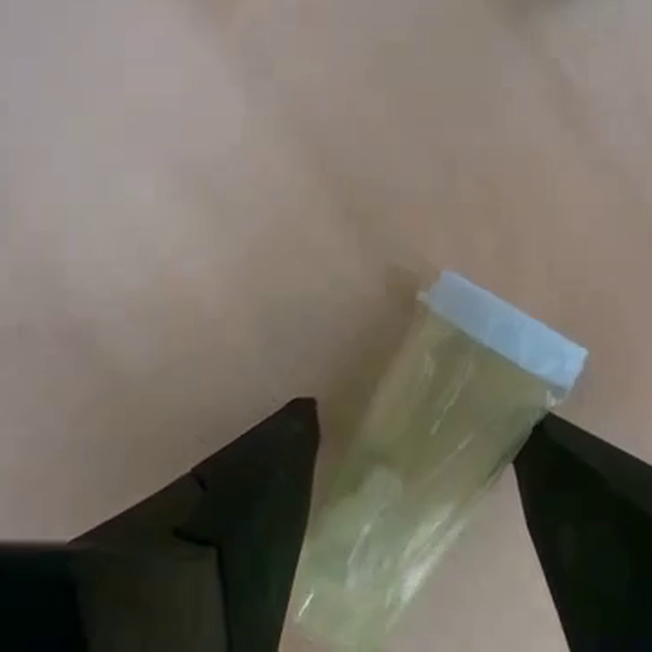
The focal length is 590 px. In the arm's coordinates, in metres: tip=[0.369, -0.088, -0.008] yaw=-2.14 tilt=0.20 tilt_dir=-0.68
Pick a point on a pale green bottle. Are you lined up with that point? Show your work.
Pale green bottle: at (457, 435)
Going straight down, the gripper lands at: (416, 434)
Error right in the image ≈ 0.006 m
Error up in the image ≈ 0.003 m
Image right, in the arm's axes = (cos(yaw), sin(yaw)) = (cos(-2.14), sin(-2.14)) = (-0.539, -0.842)
Image up, in the arm's axes = (-sin(yaw), cos(yaw)) = (0.842, -0.539)
Move = error right × image right + error up × image up = 0.006 × (-0.539, -0.842) + 0.003 × (0.842, -0.539) = (-0.001, -0.007) m
New position = tip + move = (0.369, -0.088) + (-0.001, -0.007) = (0.368, -0.095) m
Length of the move = √((-0.001)² + (-0.007)²) = 0.007 m
Lined up (within 0.02 m)? 0.007 < 0.02, so yes
